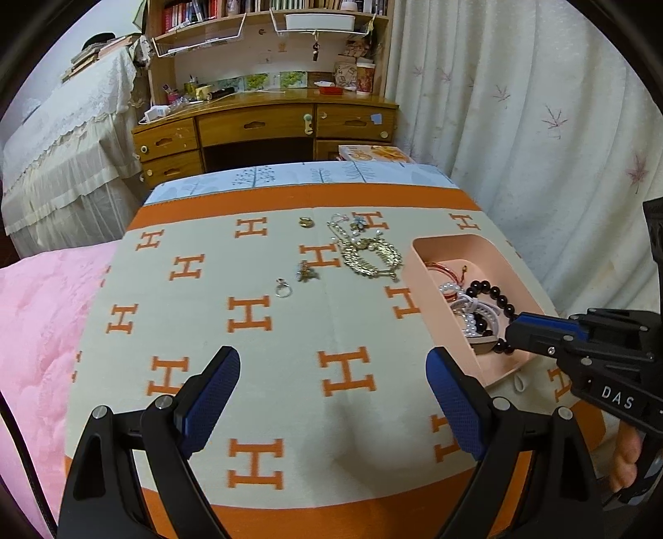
**Question:** Tell me how far into the scene the spot at (177, 228) sits, measured from the camera. [mm] Leave out the unit.
**Answer:** 343

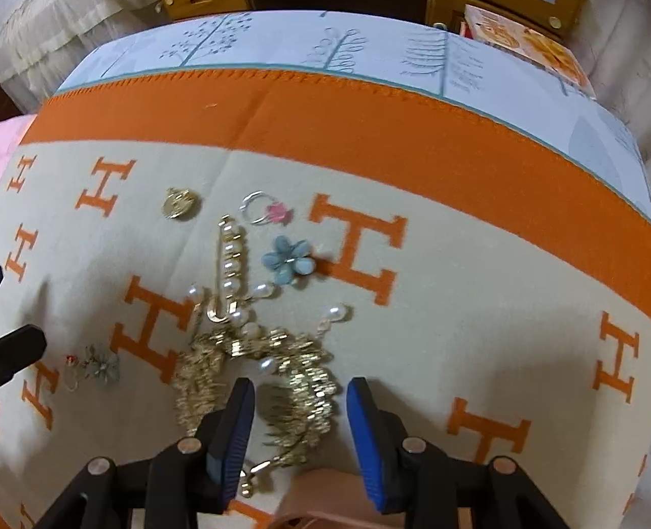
**Question:** Tell me how far into the scene the spot at (149, 71) sits, measured from the camera. [mm] Leave out the unit.
**Answer:** 213

